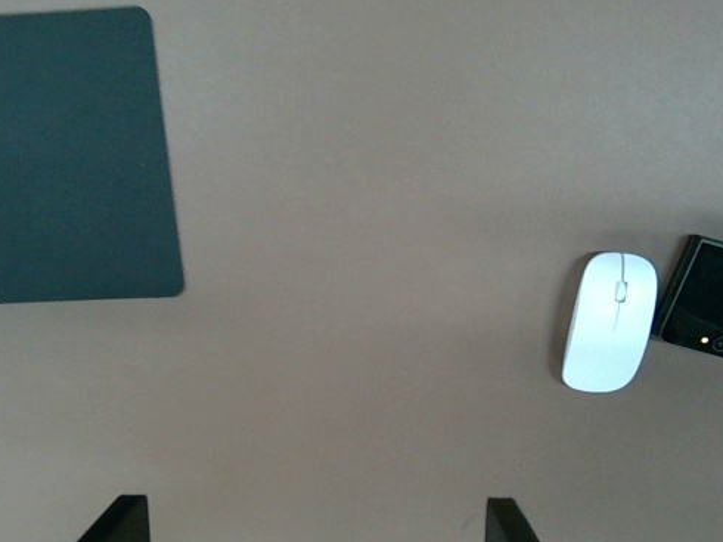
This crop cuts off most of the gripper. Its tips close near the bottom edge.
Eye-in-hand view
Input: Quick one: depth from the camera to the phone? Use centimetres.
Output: 42.7
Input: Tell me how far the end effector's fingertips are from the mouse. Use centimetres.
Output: 33.4
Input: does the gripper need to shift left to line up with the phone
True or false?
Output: false
